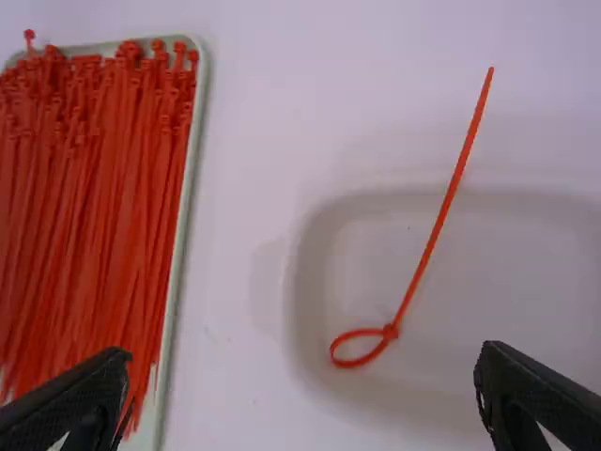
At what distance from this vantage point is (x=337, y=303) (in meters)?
0.26

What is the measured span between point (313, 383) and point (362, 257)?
0.10 m

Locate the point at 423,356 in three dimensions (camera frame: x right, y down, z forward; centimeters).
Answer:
(7.8, 8.1, 23.5)

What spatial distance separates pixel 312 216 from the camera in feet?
0.76

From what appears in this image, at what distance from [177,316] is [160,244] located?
0.199ft

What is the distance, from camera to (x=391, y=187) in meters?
0.22

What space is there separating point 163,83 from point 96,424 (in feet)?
0.97

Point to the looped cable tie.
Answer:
(423, 256)

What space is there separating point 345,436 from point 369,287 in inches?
4.07

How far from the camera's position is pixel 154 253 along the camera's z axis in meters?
0.31

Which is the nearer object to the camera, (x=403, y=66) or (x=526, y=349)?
(x=526, y=349)

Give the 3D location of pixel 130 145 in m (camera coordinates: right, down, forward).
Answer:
(-0.150, -0.074, 0.322)

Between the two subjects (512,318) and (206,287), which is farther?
(206,287)

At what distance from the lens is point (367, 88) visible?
265mm

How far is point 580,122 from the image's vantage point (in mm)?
218

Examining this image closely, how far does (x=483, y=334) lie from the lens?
0.22 m

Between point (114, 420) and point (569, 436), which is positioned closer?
point (569, 436)

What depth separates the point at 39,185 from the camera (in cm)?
35.7
